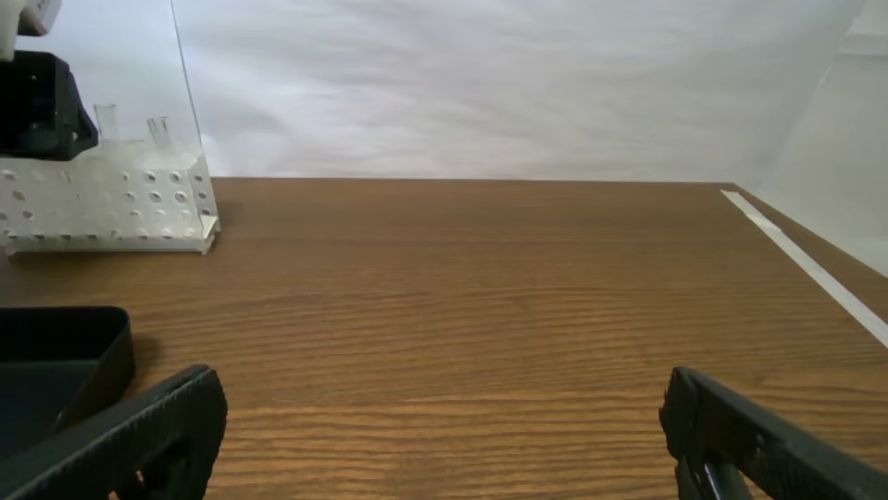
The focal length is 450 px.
<question>Along the tool's pointing axis, how far past the tip is the rack at <113, 206> (m)?</question>
<answer>0.276 metres</answer>
<question>What's the approach-axis offset to the tray at <63, 353> from the fingertips (m)?</question>
<answer>0.135 metres</answer>
<question>Give the horizontal offset in the image from the fingertips to the rack at <113, 206>. (Unit: m)</question>
<answer>Left: 0.319 metres</answer>
<question>Which way to the tray at <63, 353> from the tool tip, left or right?</question>
<answer>Left</answer>
